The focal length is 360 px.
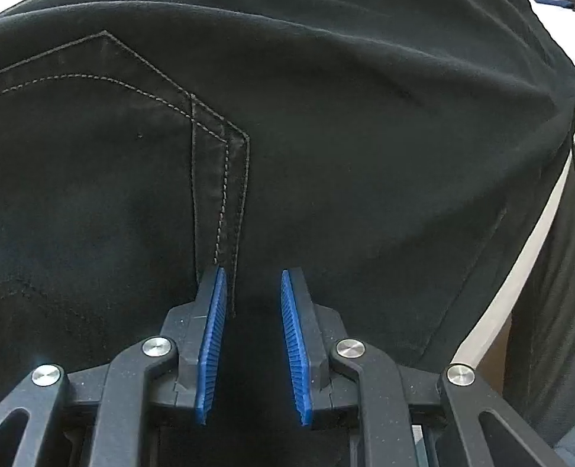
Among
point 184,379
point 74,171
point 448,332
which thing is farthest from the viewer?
point 448,332

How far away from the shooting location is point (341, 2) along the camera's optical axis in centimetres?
14.8

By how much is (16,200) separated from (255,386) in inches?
3.91

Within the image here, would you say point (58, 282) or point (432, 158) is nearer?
point (58, 282)

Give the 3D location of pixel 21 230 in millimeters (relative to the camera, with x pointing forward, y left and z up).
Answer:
(91, 81, -1)

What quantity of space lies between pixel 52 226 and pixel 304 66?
0.106 metres

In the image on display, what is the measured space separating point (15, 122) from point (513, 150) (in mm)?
236

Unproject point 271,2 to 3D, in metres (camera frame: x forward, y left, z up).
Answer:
(0.130, 0.005, 0.095)

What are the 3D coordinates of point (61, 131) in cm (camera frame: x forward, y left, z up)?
(9.6, 7.1, 3.1)

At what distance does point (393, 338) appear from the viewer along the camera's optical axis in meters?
0.137

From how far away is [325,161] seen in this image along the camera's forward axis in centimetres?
13.3

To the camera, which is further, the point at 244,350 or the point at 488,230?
the point at 488,230

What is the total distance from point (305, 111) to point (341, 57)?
0.095ft

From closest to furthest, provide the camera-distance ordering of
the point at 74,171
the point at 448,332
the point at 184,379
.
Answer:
the point at 184,379 < the point at 74,171 < the point at 448,332

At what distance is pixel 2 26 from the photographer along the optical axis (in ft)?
0.250

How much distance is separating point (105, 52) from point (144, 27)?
0.015 m

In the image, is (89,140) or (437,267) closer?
(89,140)

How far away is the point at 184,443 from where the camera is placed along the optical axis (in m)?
0.106

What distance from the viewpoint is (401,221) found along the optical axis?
14.3 centimetres

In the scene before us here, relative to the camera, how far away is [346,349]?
3.22 inches

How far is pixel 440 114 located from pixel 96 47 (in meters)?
0.151

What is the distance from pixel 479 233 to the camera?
0.536 ft

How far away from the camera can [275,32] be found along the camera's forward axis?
0.391 feet
